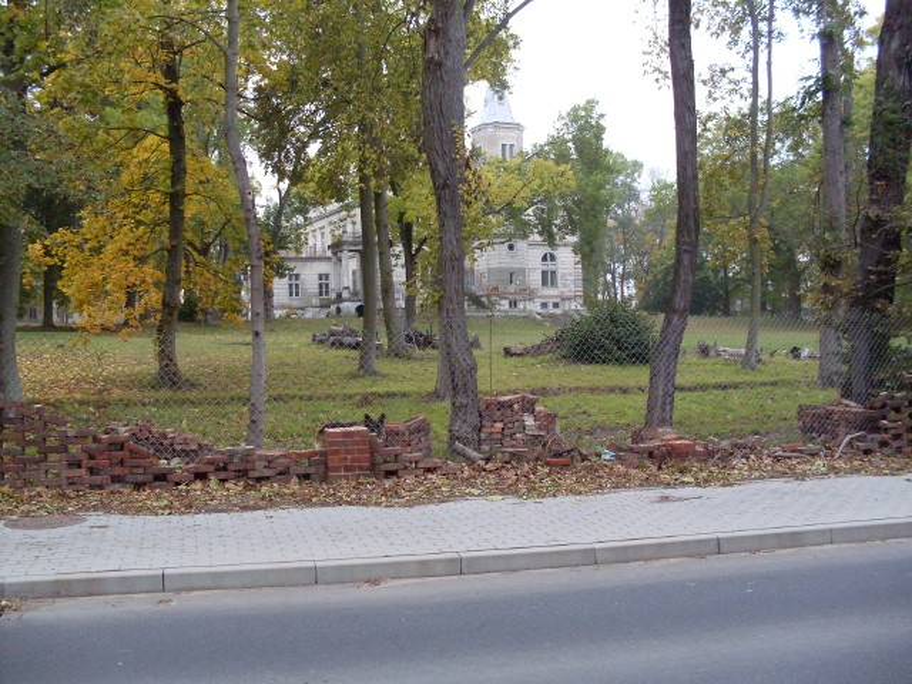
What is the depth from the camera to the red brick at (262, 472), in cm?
935.2
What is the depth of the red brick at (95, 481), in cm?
901.6
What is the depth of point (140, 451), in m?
9.117
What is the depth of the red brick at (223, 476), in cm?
930.5
